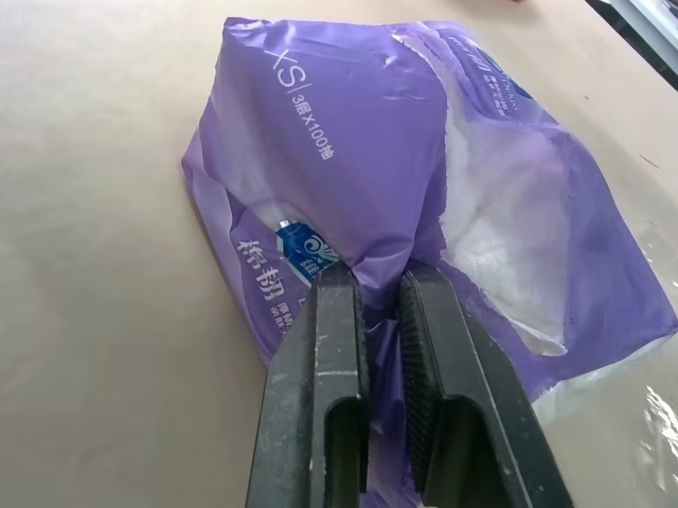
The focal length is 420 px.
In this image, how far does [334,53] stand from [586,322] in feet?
0.315

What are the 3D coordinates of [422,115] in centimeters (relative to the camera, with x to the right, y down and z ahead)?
(2.0, -3.4, 10.0)

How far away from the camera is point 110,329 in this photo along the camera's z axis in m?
0.103

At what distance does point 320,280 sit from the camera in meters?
0.083

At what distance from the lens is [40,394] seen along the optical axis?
3.55 inches

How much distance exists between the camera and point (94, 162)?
126 mm

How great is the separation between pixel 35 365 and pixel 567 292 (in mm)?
131

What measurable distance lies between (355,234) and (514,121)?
6.6 centimetres

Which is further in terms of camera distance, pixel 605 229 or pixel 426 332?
pixel 605 229

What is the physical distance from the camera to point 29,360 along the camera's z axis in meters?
0.092

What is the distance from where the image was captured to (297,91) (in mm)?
99

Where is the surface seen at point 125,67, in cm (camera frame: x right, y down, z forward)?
(-7.8, -6.9, 15.1)

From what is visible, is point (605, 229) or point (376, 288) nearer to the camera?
point (376, 288)

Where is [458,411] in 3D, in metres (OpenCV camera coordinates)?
(0.017, 0.022, 0.060)

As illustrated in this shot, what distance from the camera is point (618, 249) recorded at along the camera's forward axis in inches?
4.72

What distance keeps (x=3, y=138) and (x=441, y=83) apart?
124 mm

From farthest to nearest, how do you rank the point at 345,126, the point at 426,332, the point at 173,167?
1. the point at 173,167
2. the point at 345,126
3. the point at 426,332

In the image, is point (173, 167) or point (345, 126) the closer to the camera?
point (345, 126)

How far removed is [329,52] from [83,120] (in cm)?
8.5

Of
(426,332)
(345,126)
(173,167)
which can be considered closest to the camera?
(426,332)

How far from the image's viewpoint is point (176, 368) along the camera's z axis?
0.343 ft

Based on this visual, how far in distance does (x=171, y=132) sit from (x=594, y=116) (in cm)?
30.8

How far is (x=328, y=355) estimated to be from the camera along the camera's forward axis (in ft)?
0.213
